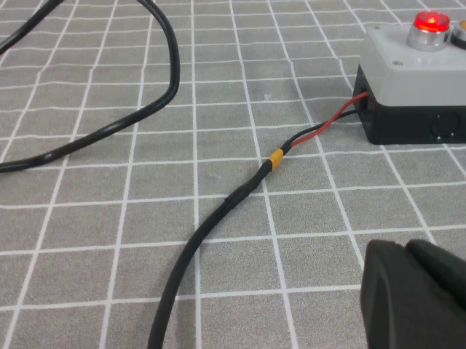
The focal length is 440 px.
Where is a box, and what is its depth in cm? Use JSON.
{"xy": [414, 79], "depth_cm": 30.5}
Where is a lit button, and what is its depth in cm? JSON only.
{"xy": [432, 24], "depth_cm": 30.8}
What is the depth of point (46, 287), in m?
0.251
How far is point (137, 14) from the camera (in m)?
0.539
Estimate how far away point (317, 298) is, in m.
0.243
